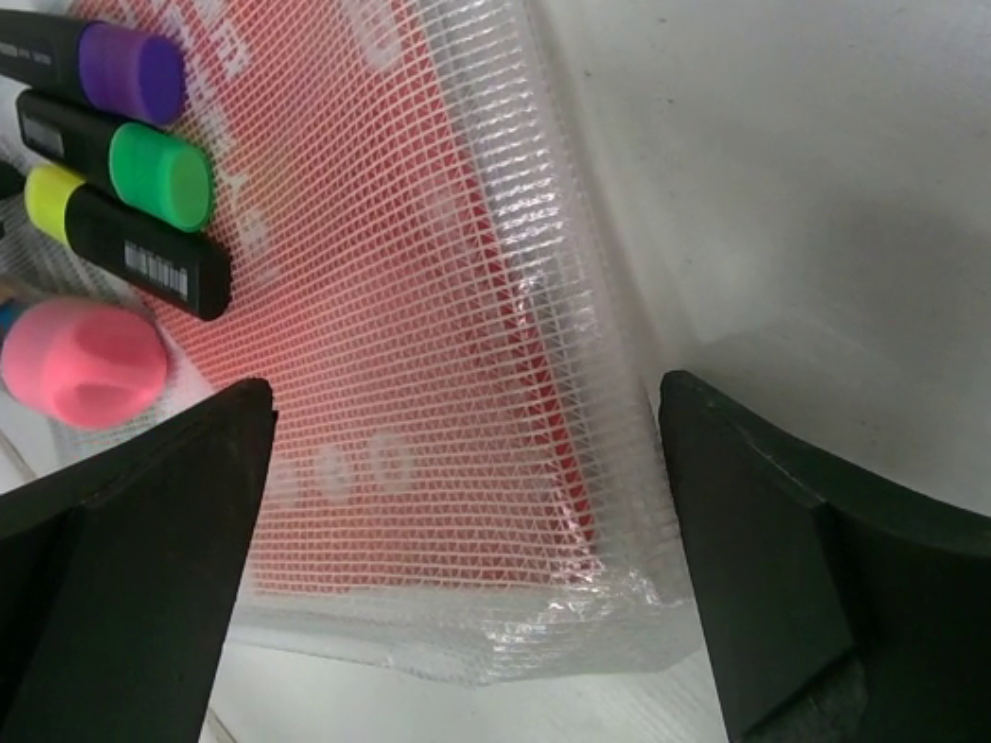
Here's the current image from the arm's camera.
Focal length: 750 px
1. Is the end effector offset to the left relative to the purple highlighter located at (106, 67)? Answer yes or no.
No.
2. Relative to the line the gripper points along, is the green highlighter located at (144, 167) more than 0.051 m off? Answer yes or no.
Yes.
